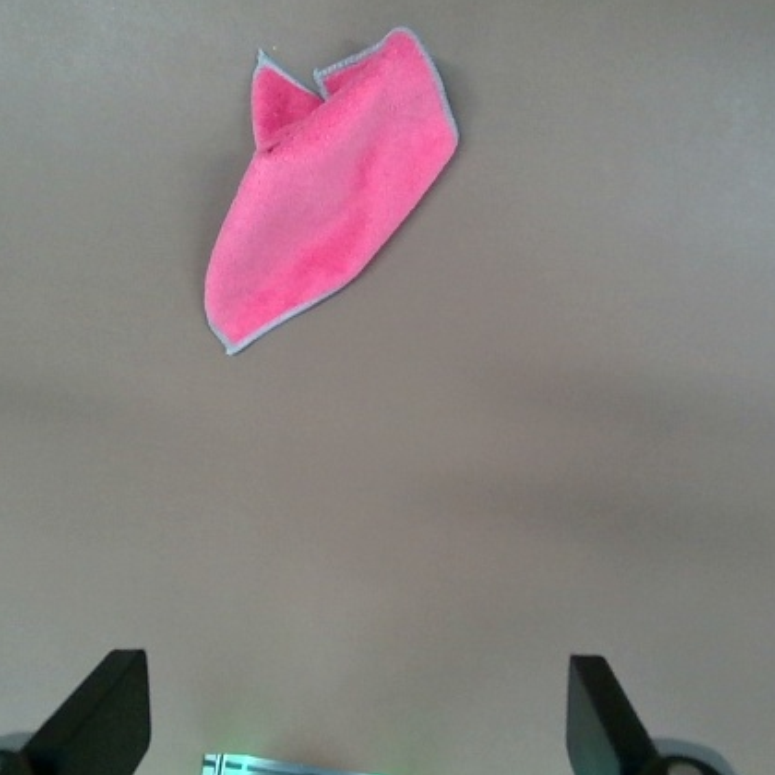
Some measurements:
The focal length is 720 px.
The towel at pixel (x=325, y=192), relative to the gripper: left side or right side?
left
Distance the end effector must still advance to come level with the towel at pixel (x=325, y=192)? Round it.
about 36 centimeters
